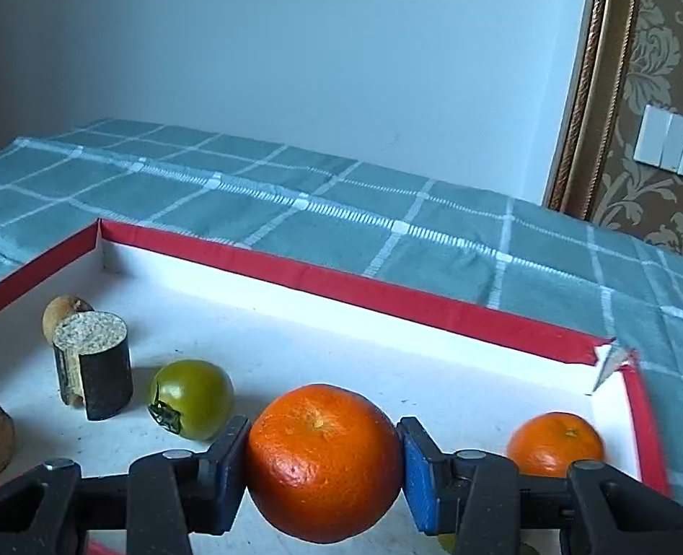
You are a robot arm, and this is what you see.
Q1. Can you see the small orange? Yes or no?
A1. Yes.

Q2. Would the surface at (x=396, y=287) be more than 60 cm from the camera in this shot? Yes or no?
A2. No.

